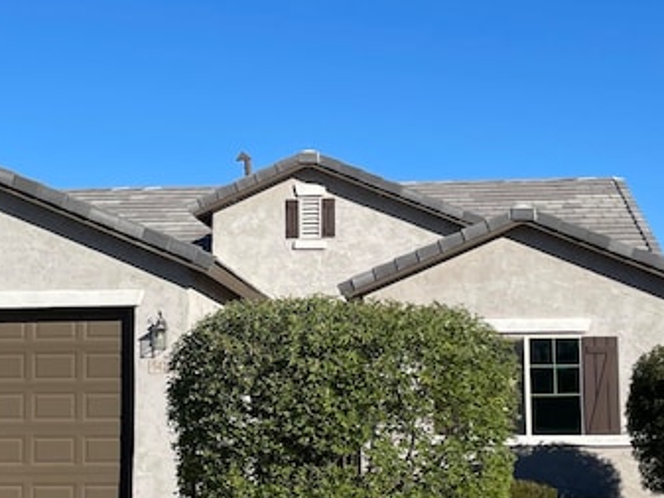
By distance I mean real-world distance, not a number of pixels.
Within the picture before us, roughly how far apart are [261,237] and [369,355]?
1001 cm

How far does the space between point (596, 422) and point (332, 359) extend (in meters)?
5.90

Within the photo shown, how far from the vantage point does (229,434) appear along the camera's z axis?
810 centimetres

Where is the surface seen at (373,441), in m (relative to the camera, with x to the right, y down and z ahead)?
(0.32, 1.50, 8.13)

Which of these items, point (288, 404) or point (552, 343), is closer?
point (288, 404)

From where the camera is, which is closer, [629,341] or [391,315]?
[391,315]

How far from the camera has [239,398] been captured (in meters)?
8.07

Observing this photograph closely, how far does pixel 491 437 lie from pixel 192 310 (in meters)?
4.88

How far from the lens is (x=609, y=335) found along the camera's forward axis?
1327 cm

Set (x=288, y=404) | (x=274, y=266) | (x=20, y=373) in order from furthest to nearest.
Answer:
(x=274, y=266), (x=20, y=373), (x=288, y=404)

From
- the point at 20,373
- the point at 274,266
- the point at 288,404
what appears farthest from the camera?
the point at 274,266

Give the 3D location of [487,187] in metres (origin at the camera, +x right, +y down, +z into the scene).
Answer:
(3.05, -1.19, 20.98)

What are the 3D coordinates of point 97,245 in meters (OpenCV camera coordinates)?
(-2.79, -0.05, 12.34)

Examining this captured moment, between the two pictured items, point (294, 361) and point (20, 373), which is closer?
point (294, 361)

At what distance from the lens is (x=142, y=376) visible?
11986 millimetres

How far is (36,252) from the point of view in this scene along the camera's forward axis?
12.4 m

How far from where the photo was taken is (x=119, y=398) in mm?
12079

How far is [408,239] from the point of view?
18146 mm

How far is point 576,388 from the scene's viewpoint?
13.1 m

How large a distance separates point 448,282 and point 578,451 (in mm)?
2647

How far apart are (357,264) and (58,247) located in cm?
668

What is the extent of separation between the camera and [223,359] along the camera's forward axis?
8.20m

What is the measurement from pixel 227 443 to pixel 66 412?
15.2 ft
